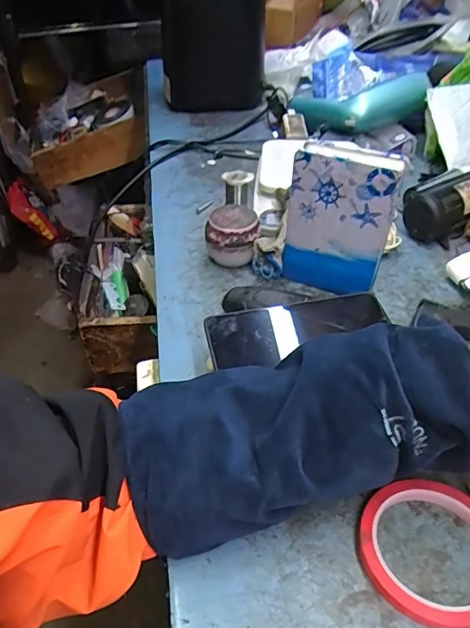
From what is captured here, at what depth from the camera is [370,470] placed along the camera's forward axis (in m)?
0.29

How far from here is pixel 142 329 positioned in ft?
2.08

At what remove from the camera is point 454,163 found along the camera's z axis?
2.297 feet

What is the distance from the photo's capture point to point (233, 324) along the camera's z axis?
43.3cm

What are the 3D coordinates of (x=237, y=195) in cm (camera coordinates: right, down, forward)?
(0.2, -14.4, 60.9)

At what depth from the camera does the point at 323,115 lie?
775 mm

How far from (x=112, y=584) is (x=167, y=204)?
20.40 inches

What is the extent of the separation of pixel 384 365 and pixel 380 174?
211 millimetres

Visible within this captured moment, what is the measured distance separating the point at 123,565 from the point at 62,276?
5.212 feet

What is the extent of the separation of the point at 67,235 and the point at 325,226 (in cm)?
163.3

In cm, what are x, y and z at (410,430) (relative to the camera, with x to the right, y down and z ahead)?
(10.3, 6.9, 28.1)

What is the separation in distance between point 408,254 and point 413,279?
0.05m

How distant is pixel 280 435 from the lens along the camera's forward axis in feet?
0.94

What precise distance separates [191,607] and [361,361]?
194 millimetres

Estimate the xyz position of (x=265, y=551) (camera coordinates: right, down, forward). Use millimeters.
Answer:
(22, 168, 323)

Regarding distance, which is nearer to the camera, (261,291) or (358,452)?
(358,452)

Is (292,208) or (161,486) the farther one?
(292,208)

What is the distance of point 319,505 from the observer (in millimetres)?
349

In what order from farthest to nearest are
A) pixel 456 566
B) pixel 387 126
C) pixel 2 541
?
1. pixel 387 126
2. pixel 456 566
3. pixel 2 541

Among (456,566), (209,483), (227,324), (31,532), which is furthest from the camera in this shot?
(227,324)

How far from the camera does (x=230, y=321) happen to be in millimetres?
436

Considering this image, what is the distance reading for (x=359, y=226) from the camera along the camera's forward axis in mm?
473

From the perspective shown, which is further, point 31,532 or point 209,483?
point 209,483
